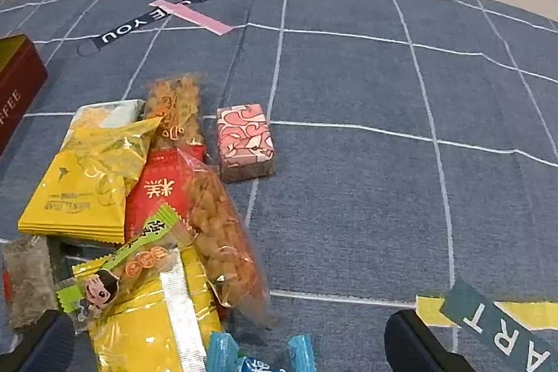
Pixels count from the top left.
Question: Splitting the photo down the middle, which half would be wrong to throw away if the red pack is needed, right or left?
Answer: left

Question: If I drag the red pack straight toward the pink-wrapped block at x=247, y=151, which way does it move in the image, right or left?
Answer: right

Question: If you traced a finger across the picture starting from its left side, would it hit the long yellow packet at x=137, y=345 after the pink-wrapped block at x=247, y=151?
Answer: no

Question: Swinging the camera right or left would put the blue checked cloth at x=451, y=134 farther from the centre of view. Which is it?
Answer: left

